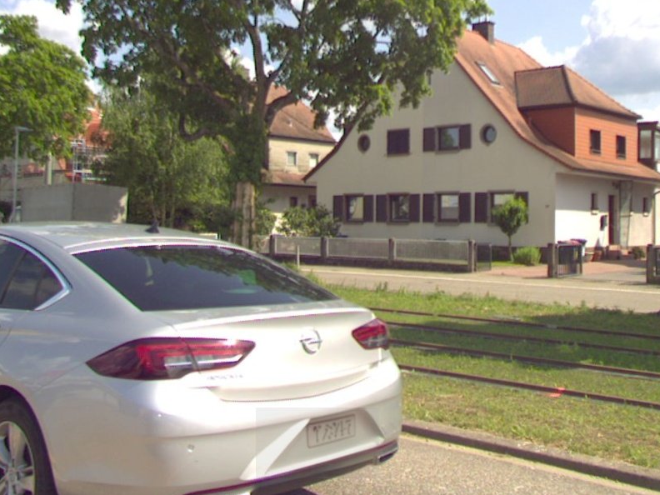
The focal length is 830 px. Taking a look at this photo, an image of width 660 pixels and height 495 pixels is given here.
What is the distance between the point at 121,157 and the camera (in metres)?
37.2

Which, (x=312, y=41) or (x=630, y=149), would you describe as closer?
(x=312, y=41)

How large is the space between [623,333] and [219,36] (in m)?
17.3

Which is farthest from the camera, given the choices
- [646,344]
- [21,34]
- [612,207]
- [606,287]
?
[612,207]

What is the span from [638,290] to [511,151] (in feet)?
38.2

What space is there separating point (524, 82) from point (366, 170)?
7.93 m

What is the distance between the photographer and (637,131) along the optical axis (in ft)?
120

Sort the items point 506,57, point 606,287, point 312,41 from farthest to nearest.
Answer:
point 506,57 → point 606,287 → point 312,41

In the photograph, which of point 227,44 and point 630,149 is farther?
point 630,149

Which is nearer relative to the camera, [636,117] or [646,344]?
[646,344]

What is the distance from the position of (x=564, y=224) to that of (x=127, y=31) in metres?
17.3

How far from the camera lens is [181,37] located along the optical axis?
23.6 metres

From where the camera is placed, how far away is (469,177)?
33.6 m

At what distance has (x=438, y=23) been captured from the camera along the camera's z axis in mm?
22306

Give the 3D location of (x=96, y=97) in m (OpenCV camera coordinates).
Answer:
(-11.10, -6.99, 39.41)

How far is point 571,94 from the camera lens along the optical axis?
109ft

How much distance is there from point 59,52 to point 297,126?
17.0 metres

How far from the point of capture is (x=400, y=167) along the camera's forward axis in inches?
1418

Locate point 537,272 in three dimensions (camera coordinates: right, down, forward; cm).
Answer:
(691, 82, 2762)

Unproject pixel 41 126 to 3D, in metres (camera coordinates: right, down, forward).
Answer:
(-10.65, -4.37, 30.74)

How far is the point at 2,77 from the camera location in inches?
1221

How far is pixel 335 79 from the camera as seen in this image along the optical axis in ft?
85.3

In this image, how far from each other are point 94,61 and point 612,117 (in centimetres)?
2139
